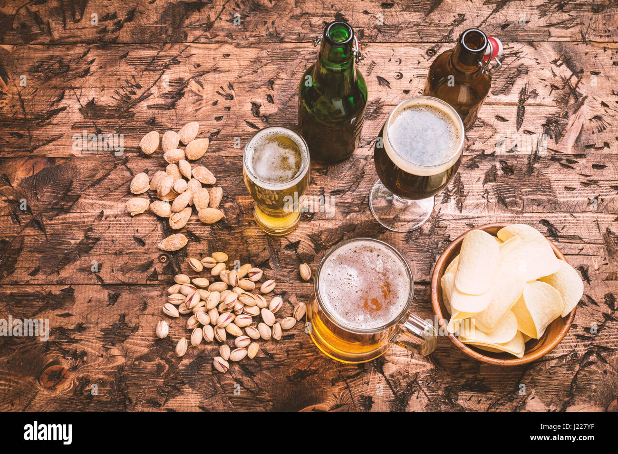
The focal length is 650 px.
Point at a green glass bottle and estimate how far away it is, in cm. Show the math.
Pixel: (333, 96)
Edge pixels: (328, 162), (339, 21)
Size in pixels = √((339 - 328)² + (162 - 21)²) = 141 px
Physical size ≈ 15.3 cm
Depth = focal length × physical size / size in pixels = 650 × 15.3 / 141 = 70.5 cm
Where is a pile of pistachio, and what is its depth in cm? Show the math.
Pixel: (228, 308)
Edge pixels: (164, 305), (303, 312)
Size in pixels = √((303 - 164)² + (312 - 305)²) = 139 px
Physical size ≈ 15.9 cm
Depth = focal length × physical size / size in pixels = 650 × 15.9 / 139 = 74.4 cm
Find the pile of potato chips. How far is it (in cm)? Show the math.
Pixel: (507, 288)
Edge pixels: (449, 310), (569, 265)
Size in pixels = √((569 - 449)² + (310 - 265)²) = 128 px
Physical size ≈ 13.4 cm
Depth = focal length × physical size / size in pixels = 650 × 13.4 / 128 = 68.0 cm
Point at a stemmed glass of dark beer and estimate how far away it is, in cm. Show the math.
Pixel: (414, 160)
Edge pixels: (391, 230), (437, 99)
Size in pixels = √((437 - 391)² + (230 - 99)²) = 139 px
Physical size ≈ 14.8 cm
Depth = focal length × physical size / size in pixels = 650 × 14.8 / 139 = 69.2 cm
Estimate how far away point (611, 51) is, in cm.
81.3
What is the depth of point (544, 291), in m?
0.674
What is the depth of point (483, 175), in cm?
77.9
